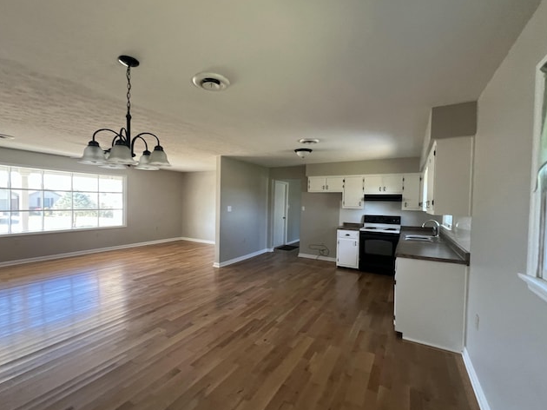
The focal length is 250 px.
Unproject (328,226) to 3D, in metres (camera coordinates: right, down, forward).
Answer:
(1.37, 0.53, 6.27)

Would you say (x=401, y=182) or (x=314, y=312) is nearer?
(x=314, y=312)

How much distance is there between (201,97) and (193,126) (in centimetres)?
102

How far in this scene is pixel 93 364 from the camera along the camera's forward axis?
85.2 inches

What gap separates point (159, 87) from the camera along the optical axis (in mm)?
2134

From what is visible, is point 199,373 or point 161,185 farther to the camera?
point 161,185

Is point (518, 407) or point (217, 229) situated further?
point (217, 229)

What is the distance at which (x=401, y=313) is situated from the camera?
8.85ft

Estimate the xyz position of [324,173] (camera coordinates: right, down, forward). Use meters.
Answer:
(1.21, -0.75, 6.01)

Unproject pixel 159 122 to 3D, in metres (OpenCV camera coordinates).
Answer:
(-1.45, -1.04, 3.19)

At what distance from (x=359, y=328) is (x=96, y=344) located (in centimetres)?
276

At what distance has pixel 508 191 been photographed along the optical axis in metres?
1.53

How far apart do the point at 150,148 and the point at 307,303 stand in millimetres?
3844

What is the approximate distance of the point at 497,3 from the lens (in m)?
1.18

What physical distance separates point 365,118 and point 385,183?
2865 millimetres

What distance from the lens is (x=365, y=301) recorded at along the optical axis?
12.0 feet

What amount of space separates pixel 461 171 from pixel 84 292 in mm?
5116

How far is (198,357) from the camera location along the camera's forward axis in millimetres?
2285

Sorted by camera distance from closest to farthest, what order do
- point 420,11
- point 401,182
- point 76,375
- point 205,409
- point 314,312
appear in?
point 420,11
point 205,409
point 76,375
point 314,312
point 401,182

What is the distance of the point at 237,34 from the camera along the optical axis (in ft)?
4.72

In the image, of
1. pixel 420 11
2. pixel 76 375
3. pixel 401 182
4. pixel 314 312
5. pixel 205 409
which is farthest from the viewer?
pixel 401 182

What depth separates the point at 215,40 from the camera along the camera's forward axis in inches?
59.0

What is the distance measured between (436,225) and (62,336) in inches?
216
